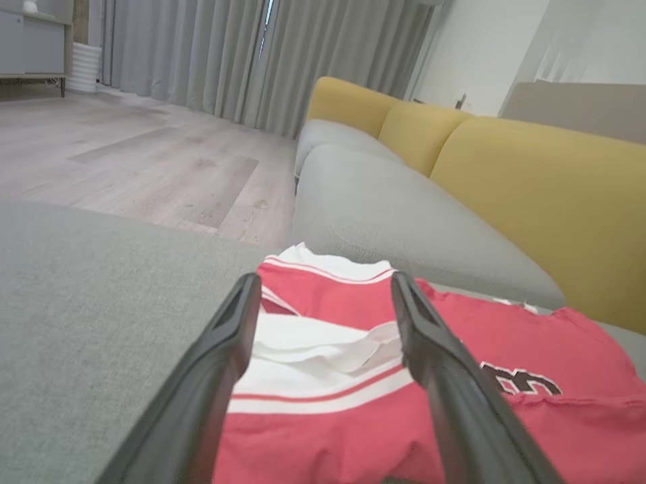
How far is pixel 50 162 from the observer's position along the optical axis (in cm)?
130.6

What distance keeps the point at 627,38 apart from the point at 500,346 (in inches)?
72.22

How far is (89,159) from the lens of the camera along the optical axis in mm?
1447

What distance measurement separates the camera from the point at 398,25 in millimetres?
3214

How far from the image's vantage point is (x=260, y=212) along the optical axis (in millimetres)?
1474

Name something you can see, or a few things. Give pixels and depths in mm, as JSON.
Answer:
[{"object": "yellow backrest", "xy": [566, 214], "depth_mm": 796}, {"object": "jersey", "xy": [331, 431], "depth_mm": 166}]

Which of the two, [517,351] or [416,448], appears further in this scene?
[517,351]

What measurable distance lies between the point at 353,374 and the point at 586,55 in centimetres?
211.2

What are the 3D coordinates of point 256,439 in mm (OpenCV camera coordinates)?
(-33, 98, 158)

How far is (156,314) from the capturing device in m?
0.237

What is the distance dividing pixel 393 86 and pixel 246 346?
379.4 centimetres

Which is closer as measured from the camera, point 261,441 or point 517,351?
point 261,441

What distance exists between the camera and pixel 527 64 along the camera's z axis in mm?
1633

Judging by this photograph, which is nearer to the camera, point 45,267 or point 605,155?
point 45,267

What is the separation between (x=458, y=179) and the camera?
4.428ft

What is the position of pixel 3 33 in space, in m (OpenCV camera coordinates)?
(-1.706, -1.118, 1.691)

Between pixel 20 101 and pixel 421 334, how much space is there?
9.051 ft

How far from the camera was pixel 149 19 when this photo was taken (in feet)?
10.085
